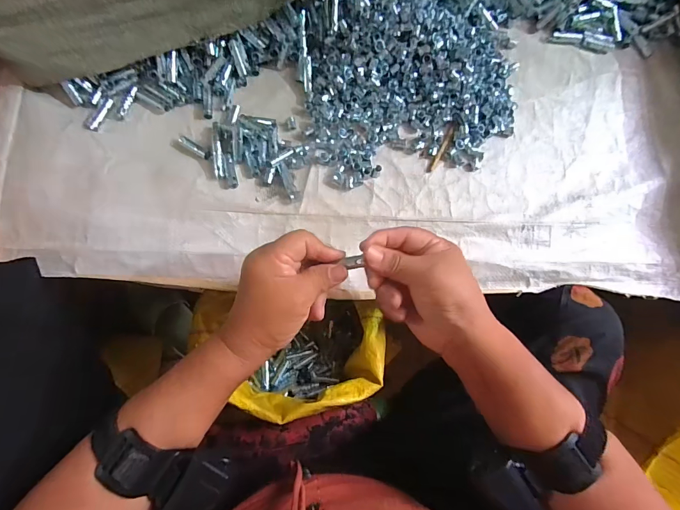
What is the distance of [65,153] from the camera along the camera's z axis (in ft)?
1.30

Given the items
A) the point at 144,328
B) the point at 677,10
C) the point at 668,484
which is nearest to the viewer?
the point at 668,484

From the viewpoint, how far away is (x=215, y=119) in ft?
1.39

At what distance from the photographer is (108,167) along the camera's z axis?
0.40 m

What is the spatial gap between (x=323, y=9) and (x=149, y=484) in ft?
1.59

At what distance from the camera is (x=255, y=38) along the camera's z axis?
16.95 inches

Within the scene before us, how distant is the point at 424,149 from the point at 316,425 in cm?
37.4

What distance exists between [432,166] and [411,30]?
5.94 inches

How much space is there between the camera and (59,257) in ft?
1.23

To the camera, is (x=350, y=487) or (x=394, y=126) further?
(x=394, y=126)

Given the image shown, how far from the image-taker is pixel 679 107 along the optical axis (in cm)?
46.7

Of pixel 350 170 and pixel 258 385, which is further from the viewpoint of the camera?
pixel 258 385

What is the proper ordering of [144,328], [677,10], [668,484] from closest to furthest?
1. [668,484]
2. [677,10]
3. [144,328]

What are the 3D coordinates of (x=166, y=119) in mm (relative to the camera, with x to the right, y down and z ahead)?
(-195, -152, 419)

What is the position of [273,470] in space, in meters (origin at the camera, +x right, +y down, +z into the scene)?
(-0.083, 0.268, 0.463)

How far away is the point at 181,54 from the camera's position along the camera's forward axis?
42.3 cm

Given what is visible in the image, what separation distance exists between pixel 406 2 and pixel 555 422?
446 mm

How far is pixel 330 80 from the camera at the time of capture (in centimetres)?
42.7

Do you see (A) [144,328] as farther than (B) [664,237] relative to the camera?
Yes

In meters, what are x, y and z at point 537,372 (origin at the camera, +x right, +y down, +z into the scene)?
(0.153, 0.091, 0.288)

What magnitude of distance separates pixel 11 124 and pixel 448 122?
1.579 ft

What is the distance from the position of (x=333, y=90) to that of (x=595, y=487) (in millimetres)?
444

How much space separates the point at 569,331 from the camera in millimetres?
380
